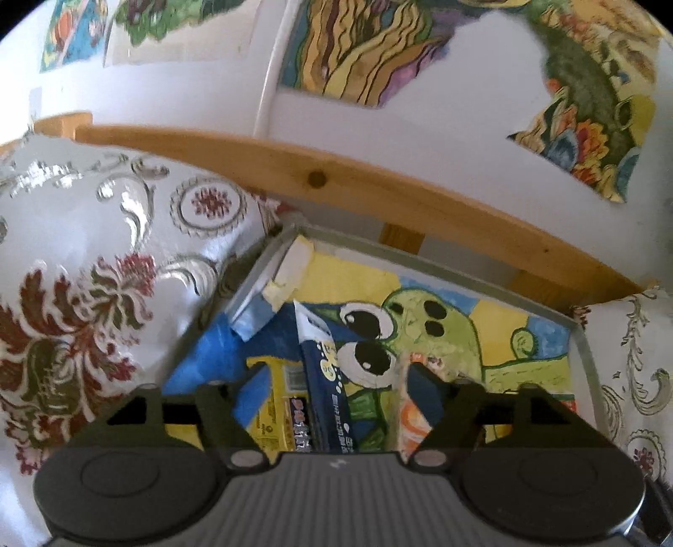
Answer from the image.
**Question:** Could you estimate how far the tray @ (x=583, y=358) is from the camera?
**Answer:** Approximately 25.9 centimetres

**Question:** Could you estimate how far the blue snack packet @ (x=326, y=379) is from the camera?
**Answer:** Approximately 20.1 centimetres

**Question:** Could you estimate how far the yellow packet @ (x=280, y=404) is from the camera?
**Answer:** Approximately 19.4 centimetres

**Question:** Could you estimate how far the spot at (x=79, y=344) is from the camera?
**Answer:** Approximately 15.5 centimetres

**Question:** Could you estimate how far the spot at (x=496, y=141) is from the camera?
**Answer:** Approximately 31.8 centimetres

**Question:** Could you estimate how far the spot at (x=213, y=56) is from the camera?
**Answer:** Approximately 28.6 centimetres

